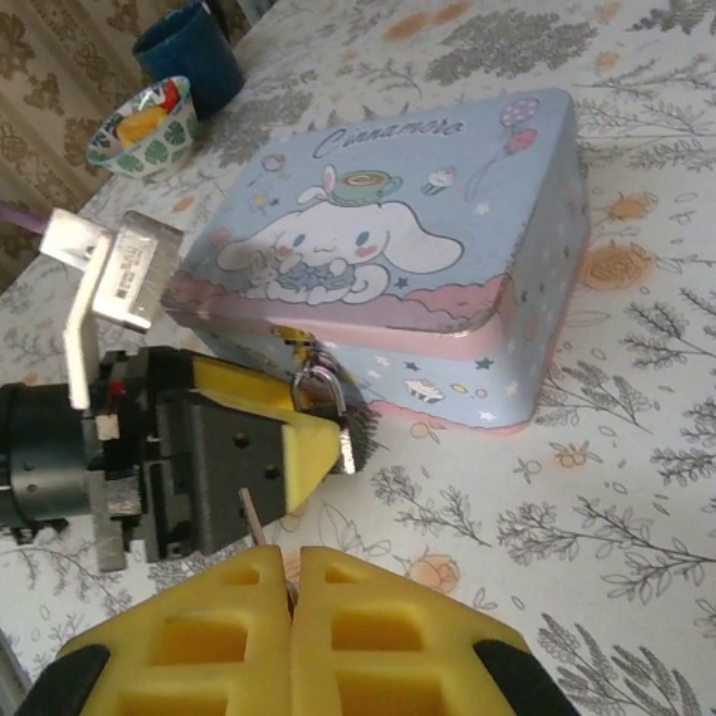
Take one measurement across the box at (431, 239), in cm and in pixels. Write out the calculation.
Actual size ~ 17.9 cm
Opposite edges: (238, 180), (572, 282)
Size in the image = sqrt((572 - 238)**2 + (282 - 180)**2) = 349 px
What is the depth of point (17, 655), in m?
0.305
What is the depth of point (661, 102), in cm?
30.9
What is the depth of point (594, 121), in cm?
32.7
